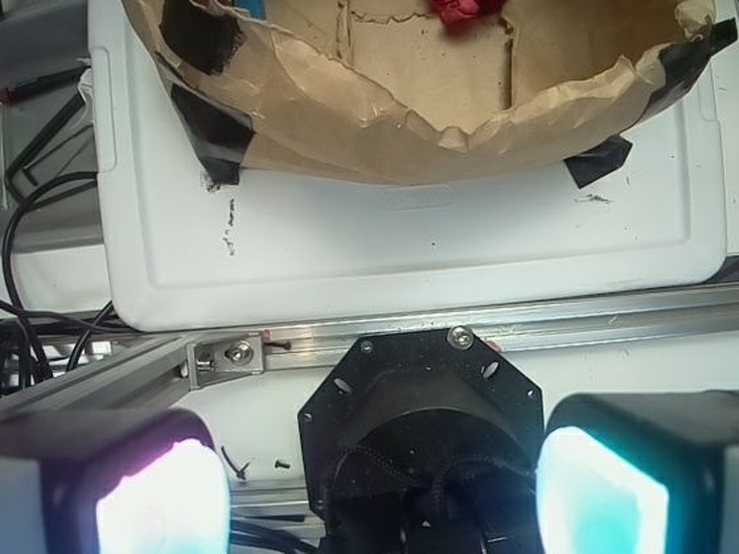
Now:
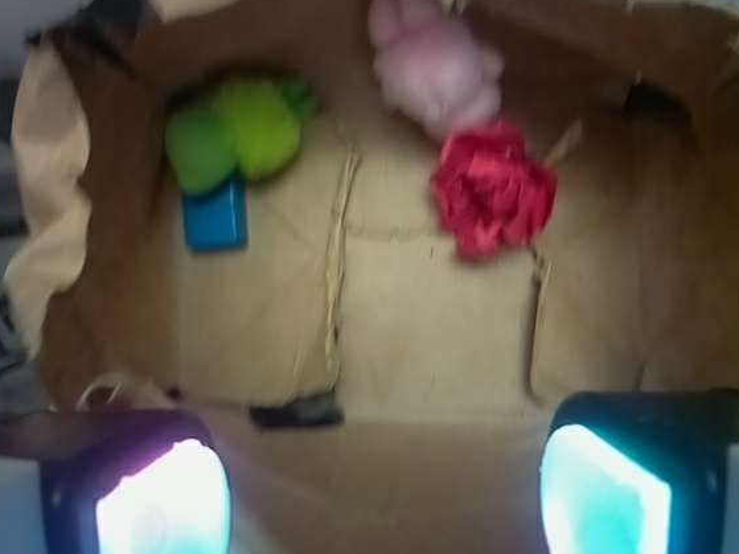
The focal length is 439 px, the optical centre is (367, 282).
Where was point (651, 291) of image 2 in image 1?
[598, 46]
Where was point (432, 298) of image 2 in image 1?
[426, 67]
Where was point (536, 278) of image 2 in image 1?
[508, 44]
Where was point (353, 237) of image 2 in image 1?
[358, 20]
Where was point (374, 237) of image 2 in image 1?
[375, 20]
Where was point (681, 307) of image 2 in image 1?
[621, 50]
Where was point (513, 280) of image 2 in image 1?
[490, 48]
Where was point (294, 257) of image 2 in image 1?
[309, 41]
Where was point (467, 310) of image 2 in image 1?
[455, 74]
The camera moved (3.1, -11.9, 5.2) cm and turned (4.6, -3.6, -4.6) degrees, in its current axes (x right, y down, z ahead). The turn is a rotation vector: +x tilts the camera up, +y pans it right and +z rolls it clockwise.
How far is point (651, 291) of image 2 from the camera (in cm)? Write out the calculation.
Match in image 1: (598, 46)
Lens distortion: too large to triangulate
Depth by eye ≈ 21.2 cm
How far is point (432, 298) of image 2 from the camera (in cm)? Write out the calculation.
Match in image 1: (426, 67)
Lens distortion: small
Corrected for the turn = (426, 67) rotated by (-4.6, 3.6, 4.6) degrees = (467, 113)
Parallax in y = 113 − 298 = -185 px
Pixels from centre = 113 − 282 = -169 px
Depth = (focal length × move down − pixels from centre × move ahead) ÷ parallax = (439 × (-11.9) − (-169) × 5.2) ÷ (-185) = (-5224.1 − (-878.8)) ÷ (-185) = -4345.3 ÷ (-185) = 23.5 cm
